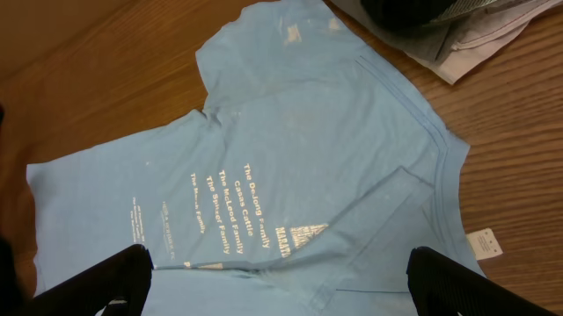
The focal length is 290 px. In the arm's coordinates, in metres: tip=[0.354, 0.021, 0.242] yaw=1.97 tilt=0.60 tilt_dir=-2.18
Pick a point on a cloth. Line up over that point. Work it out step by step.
Cloth: pixel (276, 188)
Spot straight below the gripper: (355, 201)
Offset right in the image ≈ -0.097 m
Offset up in the image ≈ 0.014 m
Image right, in the arm's axes = (cos(yaw), sin(yaw)) = (cos(1.97), sin(1.97)) = (-0.389, 0.921)
Image up, in the arm's axes = (-sin(yaw), cos(yaw)) = (-0.921, -0.389)
Move = offset right × image right + offset up × image up = -0.097 × (-0.389, 0.921) + 0.014 × (-0.921, -0.389) = (0.025, -0.095) m
Target = tip + move = (0.354, 0.021) + (0.025, -0.095) = (0.379, -0.074) m
Length of the move = √(0.025² + (-0.095)²) = 0.098 m
Lined up to begin with (within 0.02 m)? 0.098 ≥ 0.02, so no
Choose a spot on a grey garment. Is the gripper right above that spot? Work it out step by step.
Grey garment: pixel (427, 42)
Spot straight below the gripper: (355, 201)
Offset right in the image ≈ 0.072 m
Offset up in the image ≈ 0.151 m
Image right, in the arm's axes = (cos(yaw), sin(yaw)) = (cos(1.97), sin(1.97)) = (-0.389, 0.921)
Image up, in the arm's axes = (-sin(yaw), cos(yaw)) = (-0.921, -0.389)
Move = offset right × image right + offset up × image up = 0.072 × (-0.389, 0.921) + 0.151 × (-0.921, -0.389) = (-0.167, 0.008) m
Target = tip + move = (0.354, 0.021) + (-0.167, 0.008) = (0.187, 0.029) m
Length of the move = √((-0.167)² + 0.008²) = 0.167 m
Lined up (within 0.02 m)? 0.167 ≥ 0.02, so no
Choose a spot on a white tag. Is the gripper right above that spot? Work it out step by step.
White tag: pixel (484, 242)
Spot straight below the gripper: (355, 201)
Offset right in the image ≈ 0.125 m
Offset up in the image ≈ -0.036 m
Image right, in the arm's axes = (cos(yaw), sin(yaw)) = (cos(1.97), sin(1.97)) = (-0.389, 0.921)
Image up, in the arm's axes = (-sin(yaw), cos(yaw)) = (-0.921, -0.389)
Move = offset right × image right + offset up × image up = 0.125 × (-0.389, 0.921) + (-0.036) × (-0.921, -0.389) = (-0.015, 0.129) m
Target = tip + move = (0.354, 0.021) + (-0.015, 0.129) = (0.339, 0.150) m
Length of the move = √((-0.015)² + 0.129²) = 0.130 m
Lined up (within 0.02 m)? 0.130 ≥ 0.02, so no
